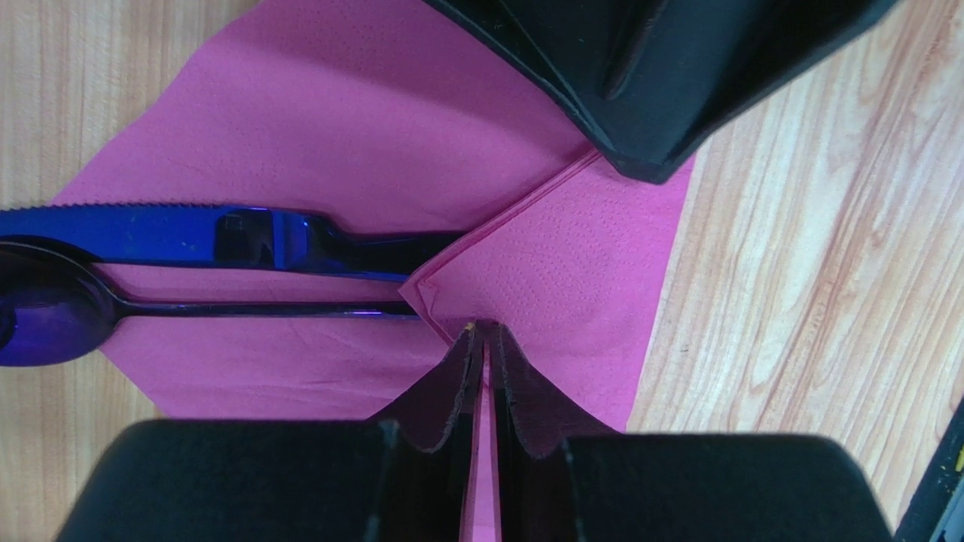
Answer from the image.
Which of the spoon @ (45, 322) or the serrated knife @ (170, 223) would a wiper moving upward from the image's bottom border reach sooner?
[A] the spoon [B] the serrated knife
[A]
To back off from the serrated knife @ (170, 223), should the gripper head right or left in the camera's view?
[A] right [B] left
[A]
